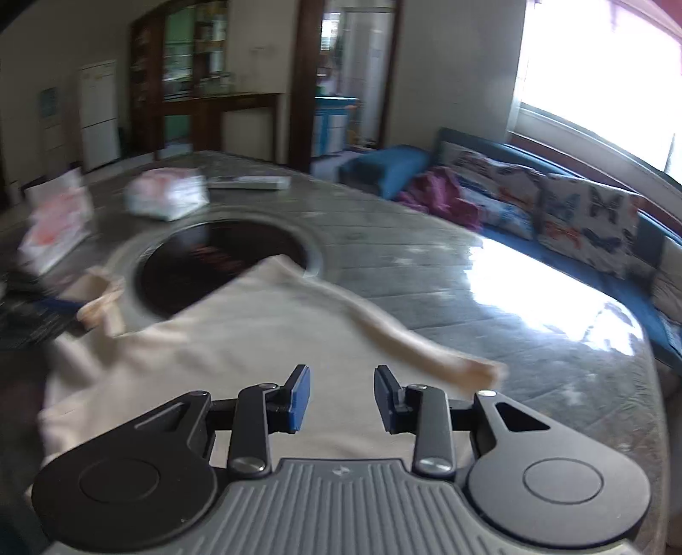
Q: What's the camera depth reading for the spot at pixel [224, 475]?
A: 0.06 meters
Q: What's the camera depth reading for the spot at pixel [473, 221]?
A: 1.26 meters
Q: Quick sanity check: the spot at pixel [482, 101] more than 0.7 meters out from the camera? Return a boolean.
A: true
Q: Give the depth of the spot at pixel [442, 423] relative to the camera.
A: 0.07 meters
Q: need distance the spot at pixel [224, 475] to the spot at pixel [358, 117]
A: 4.42 meters
